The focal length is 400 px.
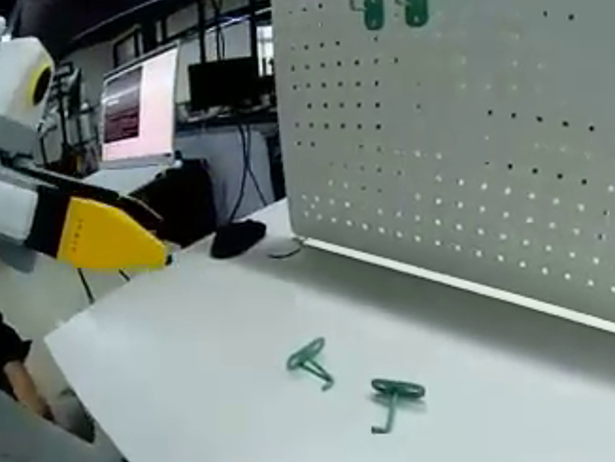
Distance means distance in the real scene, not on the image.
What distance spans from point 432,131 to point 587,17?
7.86 inches

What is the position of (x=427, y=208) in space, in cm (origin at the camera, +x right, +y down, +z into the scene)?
(13.3, -2.7, 43.5)

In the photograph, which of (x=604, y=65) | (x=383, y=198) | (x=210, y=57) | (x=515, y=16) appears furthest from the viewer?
(x=210, y=57)

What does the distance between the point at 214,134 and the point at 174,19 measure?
141.44 inches

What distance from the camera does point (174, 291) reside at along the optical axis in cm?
53.2

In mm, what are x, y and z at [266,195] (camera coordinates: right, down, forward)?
(-260, -229, 2527)

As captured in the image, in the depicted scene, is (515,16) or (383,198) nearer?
(515,16)

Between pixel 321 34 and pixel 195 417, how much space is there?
43.5cm

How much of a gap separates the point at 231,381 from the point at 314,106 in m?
0.341

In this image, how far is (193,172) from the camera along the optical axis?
262.9 cm

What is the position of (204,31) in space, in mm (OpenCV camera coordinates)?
(-1463, -2628, 4681)

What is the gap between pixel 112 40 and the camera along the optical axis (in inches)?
180.03

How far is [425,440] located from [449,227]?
243 millimetres

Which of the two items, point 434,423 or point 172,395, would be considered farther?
point 172,395

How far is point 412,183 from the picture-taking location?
1.438ft

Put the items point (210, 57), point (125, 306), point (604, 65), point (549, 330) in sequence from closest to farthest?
point (604, 65) < point (549, 330) < point (125, 306) < point (210, 57)

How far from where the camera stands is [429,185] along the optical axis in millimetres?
423

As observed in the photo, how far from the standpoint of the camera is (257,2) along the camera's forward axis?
4.160 meters

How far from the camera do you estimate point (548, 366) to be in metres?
0.296

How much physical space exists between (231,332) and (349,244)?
0.206 metres

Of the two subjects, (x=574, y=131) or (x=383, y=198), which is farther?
(x=383, y=198)

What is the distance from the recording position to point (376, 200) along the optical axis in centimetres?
48.3

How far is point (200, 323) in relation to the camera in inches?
17.67
